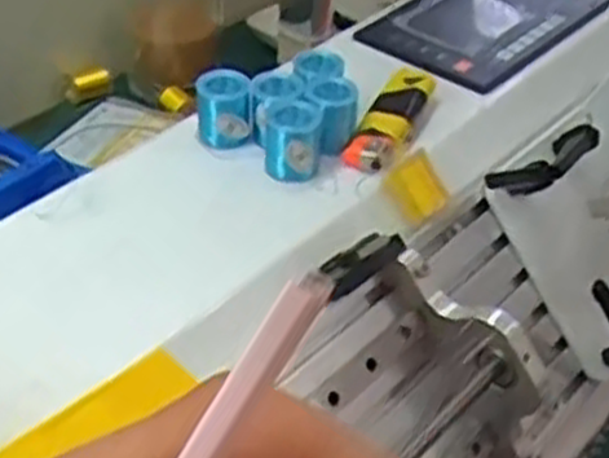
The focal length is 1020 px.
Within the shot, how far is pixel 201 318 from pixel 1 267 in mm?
89

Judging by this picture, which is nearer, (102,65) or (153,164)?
(153,164)

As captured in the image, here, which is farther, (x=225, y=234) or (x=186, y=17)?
(x=186, y=17)

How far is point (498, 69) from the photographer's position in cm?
54.3

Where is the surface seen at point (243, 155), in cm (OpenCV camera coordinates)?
(-2.9, -3.5, 49.2)

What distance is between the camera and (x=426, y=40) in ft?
1.838

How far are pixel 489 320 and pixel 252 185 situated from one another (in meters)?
0.131

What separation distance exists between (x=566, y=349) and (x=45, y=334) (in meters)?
0.243

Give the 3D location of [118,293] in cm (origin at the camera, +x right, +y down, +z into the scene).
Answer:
(-7.8, 2.7, 42.9)

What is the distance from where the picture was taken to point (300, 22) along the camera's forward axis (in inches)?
25.89

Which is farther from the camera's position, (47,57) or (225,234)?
(47,57)

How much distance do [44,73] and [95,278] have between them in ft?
1.223

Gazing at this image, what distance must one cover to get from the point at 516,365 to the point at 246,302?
0.375 feet

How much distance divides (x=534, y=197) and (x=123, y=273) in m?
0.190

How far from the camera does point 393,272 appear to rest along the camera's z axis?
44.2 cm

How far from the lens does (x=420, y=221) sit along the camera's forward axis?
0.468 metres

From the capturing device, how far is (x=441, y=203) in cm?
46.5

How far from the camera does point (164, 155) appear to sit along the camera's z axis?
0.491m

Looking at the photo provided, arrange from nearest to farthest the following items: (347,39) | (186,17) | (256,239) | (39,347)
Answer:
(39,347), (256,239), (347,39), (186,17)

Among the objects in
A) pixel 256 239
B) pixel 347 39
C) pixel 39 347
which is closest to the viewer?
pixel 39 347

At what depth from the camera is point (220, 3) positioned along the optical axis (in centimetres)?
73.8

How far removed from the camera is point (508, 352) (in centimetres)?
41.6

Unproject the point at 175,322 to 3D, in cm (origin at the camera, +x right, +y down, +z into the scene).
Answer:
(-5.3, 3.8, 41.6)
